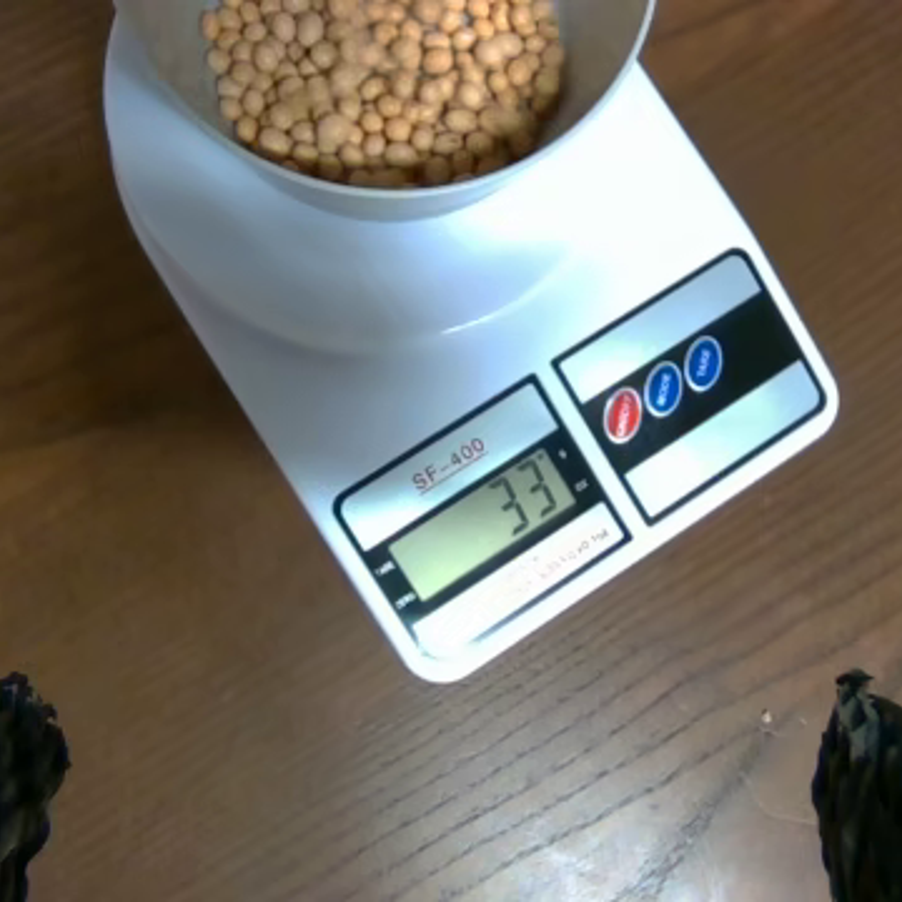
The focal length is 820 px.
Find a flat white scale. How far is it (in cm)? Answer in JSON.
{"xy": [266, 427], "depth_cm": 22.0}
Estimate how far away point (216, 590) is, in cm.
23.6
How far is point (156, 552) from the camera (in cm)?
23.5
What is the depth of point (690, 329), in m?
0.235
